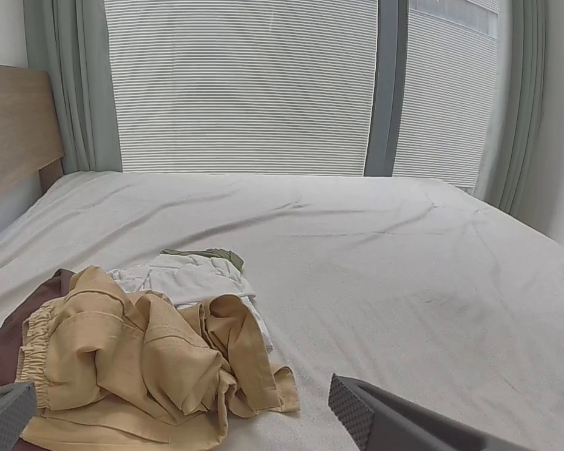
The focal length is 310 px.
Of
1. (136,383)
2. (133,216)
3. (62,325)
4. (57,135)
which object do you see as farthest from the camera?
(57,135)

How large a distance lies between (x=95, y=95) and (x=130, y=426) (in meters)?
1.282

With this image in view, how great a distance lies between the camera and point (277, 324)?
0.524m

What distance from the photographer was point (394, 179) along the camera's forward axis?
5.298 feet

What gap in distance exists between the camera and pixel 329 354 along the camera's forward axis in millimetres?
483

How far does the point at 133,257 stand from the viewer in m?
0.623

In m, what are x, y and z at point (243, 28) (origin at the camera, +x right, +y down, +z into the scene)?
(-0.128, -0.923, 1.339)

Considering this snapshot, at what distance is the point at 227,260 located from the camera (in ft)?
2.008

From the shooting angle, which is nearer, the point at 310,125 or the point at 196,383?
the point at 196,383

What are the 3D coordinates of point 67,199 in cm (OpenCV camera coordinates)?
(-70.9, -9.3, 88.2)

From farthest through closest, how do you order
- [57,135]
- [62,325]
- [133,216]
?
[57,135] > [133,216] > [62,325]

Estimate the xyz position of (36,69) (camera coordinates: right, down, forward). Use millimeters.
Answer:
(-981, -687, 959)

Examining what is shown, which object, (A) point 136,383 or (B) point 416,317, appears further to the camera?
(B) point 416,317

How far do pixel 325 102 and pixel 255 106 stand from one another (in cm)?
36.4

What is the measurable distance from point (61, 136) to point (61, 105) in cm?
14.4

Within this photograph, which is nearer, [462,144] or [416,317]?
[416,317]

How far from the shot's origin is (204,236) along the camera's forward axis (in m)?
0.772

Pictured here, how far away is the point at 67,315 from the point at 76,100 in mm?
1224

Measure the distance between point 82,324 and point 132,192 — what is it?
0.890 metres

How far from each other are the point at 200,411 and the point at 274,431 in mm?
98

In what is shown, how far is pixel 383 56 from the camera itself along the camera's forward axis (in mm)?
1551

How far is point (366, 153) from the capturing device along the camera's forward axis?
1.765 meters

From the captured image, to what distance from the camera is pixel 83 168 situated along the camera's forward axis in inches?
47.34
